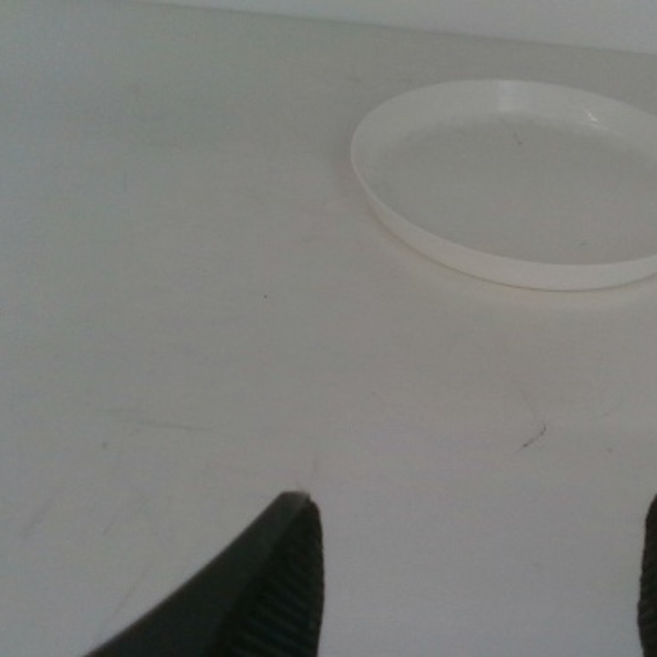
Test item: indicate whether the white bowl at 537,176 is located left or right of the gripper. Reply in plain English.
For alignment with the white bowl at 537,176, the direction of travel is right.
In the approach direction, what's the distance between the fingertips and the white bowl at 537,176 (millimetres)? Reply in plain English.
Along the tool axis, the white bowl at 537,176 sits beyond the tool tip by 347mm.
